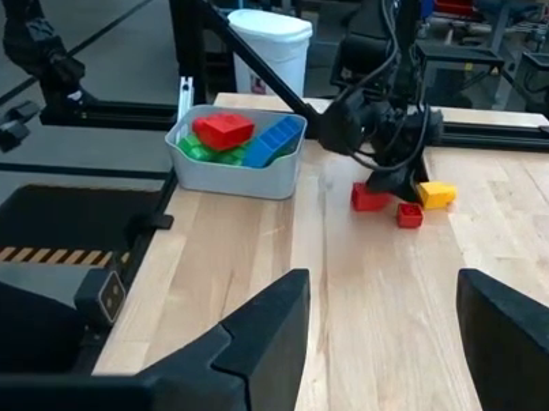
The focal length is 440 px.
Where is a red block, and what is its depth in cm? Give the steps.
Location: (222, 129)
Edge pixels: (192, 132), (252, 132)
Size in the image = 252 − 192 = 60 px
True size ≈ 8.8 cm
Depth = focal length × true size / size in the image = 440 × 8.8 / 60 = 64.5 cm
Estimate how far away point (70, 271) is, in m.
1.606
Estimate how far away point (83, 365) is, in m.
0.432
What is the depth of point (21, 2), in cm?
67.0
